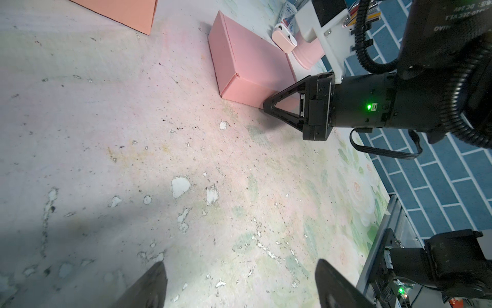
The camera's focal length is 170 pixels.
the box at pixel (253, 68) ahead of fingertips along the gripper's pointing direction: 225 millimeters
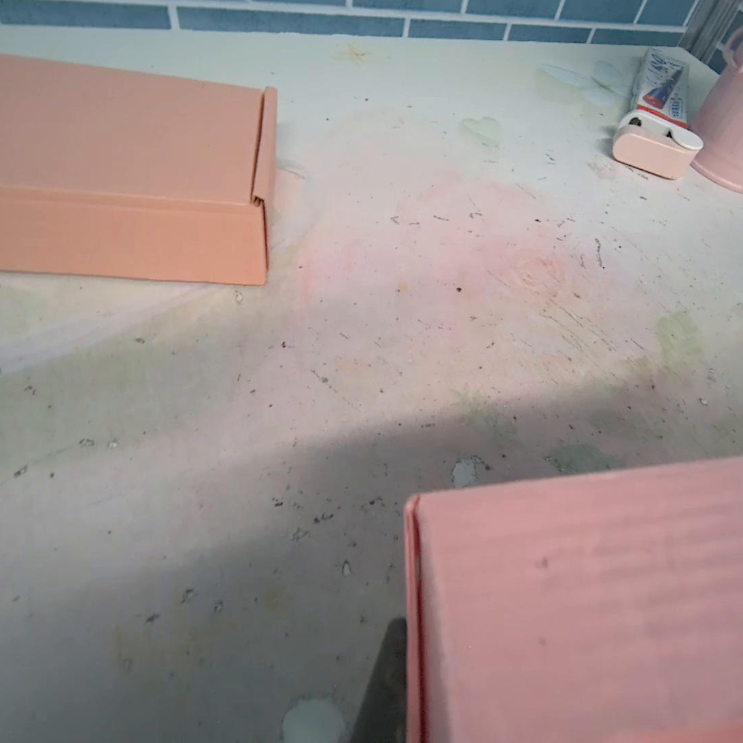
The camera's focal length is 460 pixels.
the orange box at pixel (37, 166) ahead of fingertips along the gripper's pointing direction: 153 millimeters
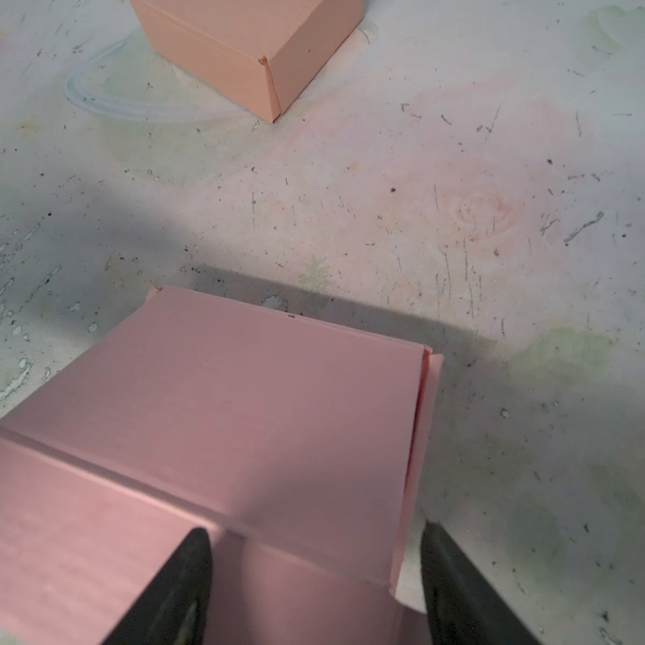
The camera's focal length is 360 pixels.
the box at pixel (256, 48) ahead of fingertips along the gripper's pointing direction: 234 millimeters
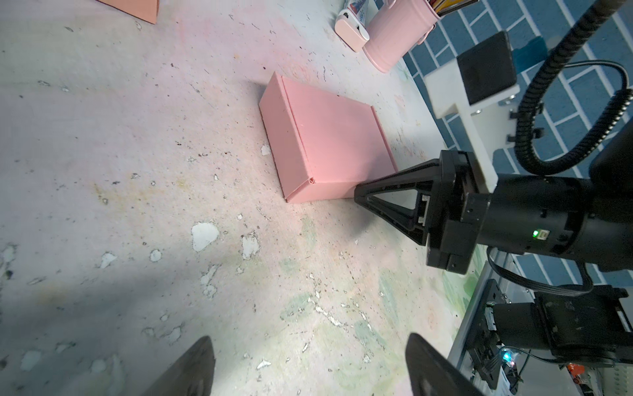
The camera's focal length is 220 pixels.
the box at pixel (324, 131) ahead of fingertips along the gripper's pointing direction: 169 millimeters
